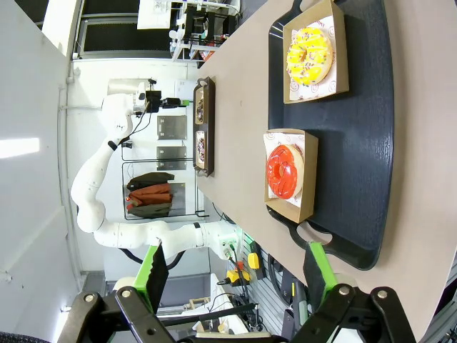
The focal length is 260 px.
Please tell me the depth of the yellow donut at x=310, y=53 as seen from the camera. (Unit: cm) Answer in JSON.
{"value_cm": 34.2}
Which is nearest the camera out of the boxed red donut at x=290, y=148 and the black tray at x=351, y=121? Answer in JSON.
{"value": "black tray"}
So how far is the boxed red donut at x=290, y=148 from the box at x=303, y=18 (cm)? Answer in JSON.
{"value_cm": 22.1}
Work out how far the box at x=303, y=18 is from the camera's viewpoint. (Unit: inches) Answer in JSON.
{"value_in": 14.0}
